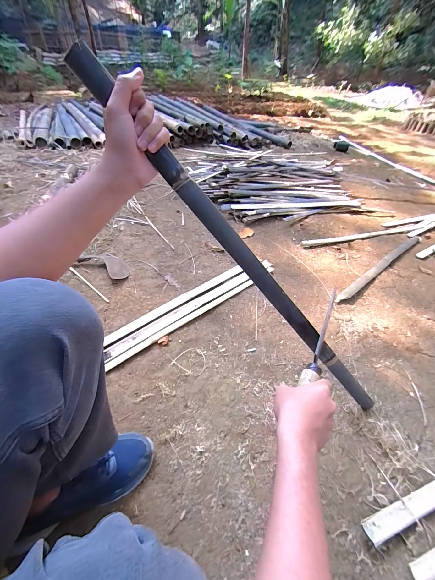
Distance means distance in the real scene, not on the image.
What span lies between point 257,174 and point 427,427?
5.186 feet

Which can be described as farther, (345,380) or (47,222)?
(345,380)

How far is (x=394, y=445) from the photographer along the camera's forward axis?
1.939 feet

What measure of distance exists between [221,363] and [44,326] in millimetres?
585

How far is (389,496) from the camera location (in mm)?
523

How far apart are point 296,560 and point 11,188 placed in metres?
2.239

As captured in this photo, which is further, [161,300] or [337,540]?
[161,300]

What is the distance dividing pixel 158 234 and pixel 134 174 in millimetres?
975

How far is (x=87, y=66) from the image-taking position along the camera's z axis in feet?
0.990

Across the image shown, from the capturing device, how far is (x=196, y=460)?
1.850 feet

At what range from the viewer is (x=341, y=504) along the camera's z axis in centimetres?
52.3

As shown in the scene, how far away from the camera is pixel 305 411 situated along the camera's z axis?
338 millimetres

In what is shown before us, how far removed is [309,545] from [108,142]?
470mm

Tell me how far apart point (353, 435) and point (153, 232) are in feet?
3.858

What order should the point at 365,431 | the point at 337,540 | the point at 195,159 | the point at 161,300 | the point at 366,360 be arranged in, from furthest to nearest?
the point at 195,159
the point at 161,300
the point at 366,360
the point at 365,431
the point at 337,540

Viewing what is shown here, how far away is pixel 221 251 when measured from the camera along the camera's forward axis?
3.902 ft

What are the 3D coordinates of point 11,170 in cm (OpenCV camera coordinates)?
(-150.7, -87.3, 182.7)

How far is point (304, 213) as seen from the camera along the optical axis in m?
1.508

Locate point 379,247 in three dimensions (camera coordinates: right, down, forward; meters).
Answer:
(0.888, -0.235, 1.369)

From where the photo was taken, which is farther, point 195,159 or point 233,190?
point 195,159

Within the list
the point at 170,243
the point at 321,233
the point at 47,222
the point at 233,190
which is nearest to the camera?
the point at 47,222

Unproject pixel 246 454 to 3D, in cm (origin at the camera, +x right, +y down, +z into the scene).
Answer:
(6.7, 38.5, 58.4)

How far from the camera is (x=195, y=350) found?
2.585ft
